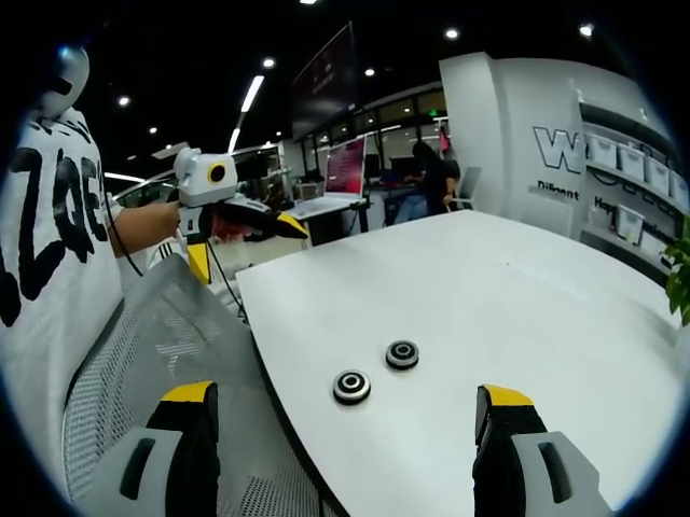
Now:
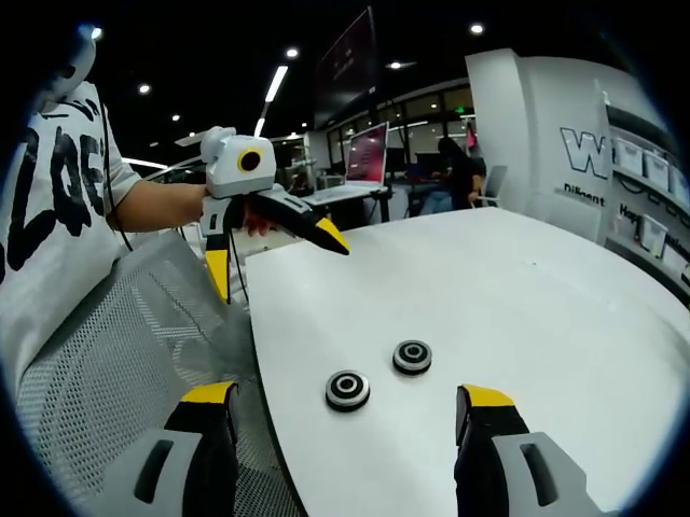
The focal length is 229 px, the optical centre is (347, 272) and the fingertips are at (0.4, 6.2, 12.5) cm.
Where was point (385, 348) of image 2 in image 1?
[378, 348]
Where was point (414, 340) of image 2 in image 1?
[403, 341]
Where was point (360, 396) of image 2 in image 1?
[362, 391]
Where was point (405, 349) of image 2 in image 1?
[396, 348]
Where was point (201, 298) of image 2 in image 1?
[207, 317]
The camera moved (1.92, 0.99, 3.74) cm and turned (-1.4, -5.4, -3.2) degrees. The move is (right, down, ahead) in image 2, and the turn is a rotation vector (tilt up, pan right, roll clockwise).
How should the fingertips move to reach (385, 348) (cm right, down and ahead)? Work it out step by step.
In image 1: (378, 348)
Lens distortion: too large to triangulate
Depth ≈ 26.4 cm
Right of the camera ≈ 4.6 cm
Down from the camera ≈ 9.2 cm
From the fingertips = (right, down, depth) - fingertips = (4.6, 9.2, 26.4) - (0.4, 6.2, 12.5) = (4.2, 3.0, 13.9) cm
Is that point where the fingertips would close? no
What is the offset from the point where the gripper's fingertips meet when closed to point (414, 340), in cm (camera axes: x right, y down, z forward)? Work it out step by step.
In image 1: (403, 341)
Lens distortion: small
Corrected for the turn = (403, 341) rotated by (1.4, 5.4, 3.2) degrees = (422, 340)
Shift in x = 422 - 414 = 8 px, too small to triangulate
Depth ≈ 24.3 cm
Right of the camera ≈ 7.6 cm
Down from the camera ≈ 7.7 cm
From the fingertips = (right, down, depth) - fingertips = (7.6, 7.7, 24.3) - (0.4, 6.2, 12.5) = (7.2, 1.5, 11.8) cm
Is that point where the fingertips would close? no
